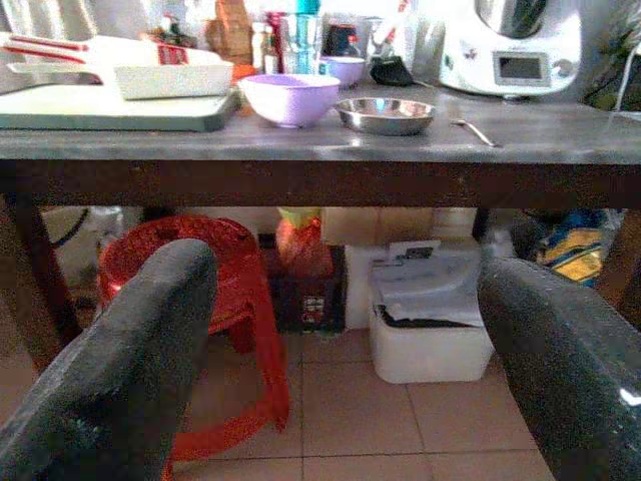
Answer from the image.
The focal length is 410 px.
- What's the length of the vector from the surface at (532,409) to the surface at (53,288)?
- Roughly 767 millimetres.
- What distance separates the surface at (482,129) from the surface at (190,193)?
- Roughly 444 millimetres in a straight line.
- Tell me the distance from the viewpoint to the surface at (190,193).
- About 544 millimetres.
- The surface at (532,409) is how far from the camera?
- Depth: 79 millimetres.
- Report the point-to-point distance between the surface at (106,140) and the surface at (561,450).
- Estimated: 568 millimetres.
